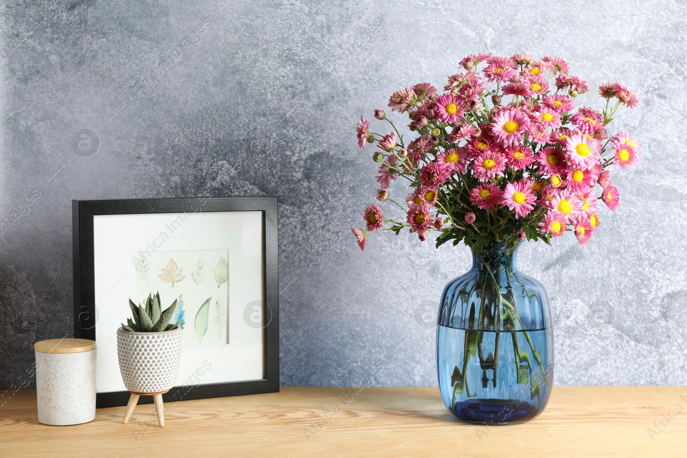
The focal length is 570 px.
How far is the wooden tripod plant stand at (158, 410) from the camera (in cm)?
82.3
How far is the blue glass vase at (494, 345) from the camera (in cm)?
81.7
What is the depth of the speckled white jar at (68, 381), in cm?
80.9
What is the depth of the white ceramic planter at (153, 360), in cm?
81.0
